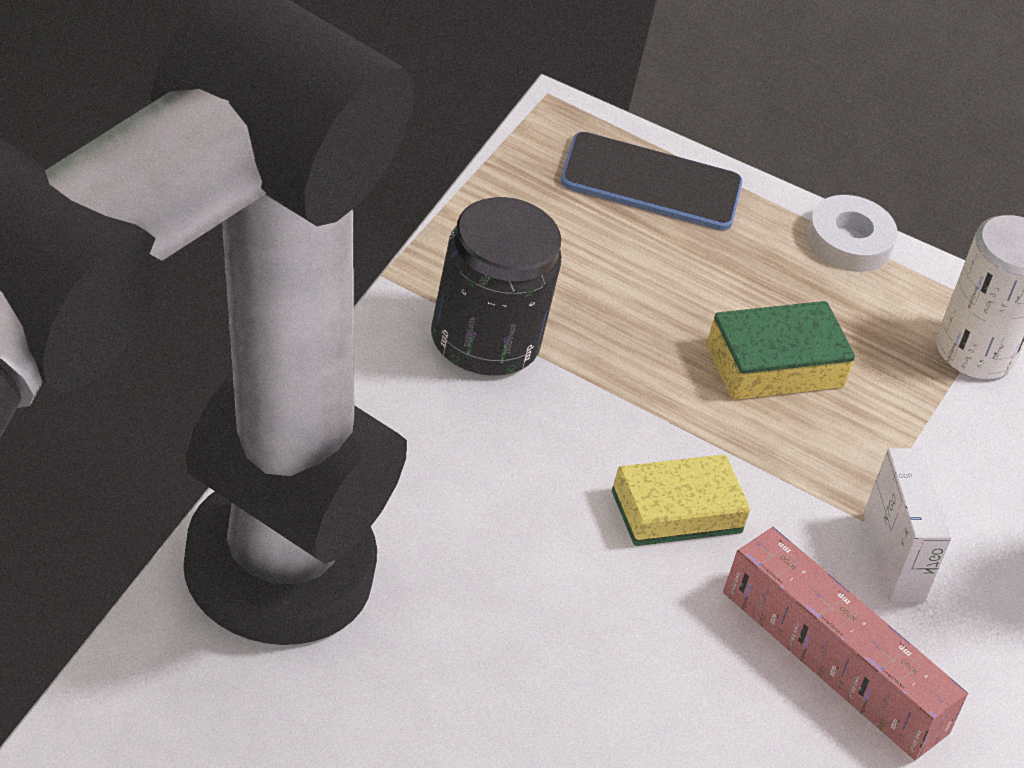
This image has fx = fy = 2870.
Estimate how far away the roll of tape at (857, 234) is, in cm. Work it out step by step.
Real size ≈ 6.8 cm
Endpoints: (811, 220), (892, 246)
Size in pixels = sqrt((892 - 811)^2 + (246 - 220)^2) = 85 px
Depth = focal length * real size / size in pixels = 2870 * 6.8 / 85 = 229.6 cm
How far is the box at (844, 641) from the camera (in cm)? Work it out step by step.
Real size ≈ 19.4 cm
Endpoints: (738, 549), (949, 733)
Size in pixels = sqrt((949 - 738)^2 + (733 - 549)^2) = 280 px
Depth = focal length * real size / size in pixels = 2870 * 19.4 / 280 = 198.8 cm
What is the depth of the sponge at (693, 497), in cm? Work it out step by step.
Real size ≈ 9.1 cm
Endpoints: (618, 507), (742, 492)
Size in pixels = sqrt((742 - 618)^2 + (507 - 492)^2) = 125 px
Depth = focal length * real size / size in pixels = 2870 * 9.1 / 125 = 208.9 cm
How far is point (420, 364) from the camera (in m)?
2.169
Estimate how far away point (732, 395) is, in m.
2.194
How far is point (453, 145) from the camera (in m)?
3.291
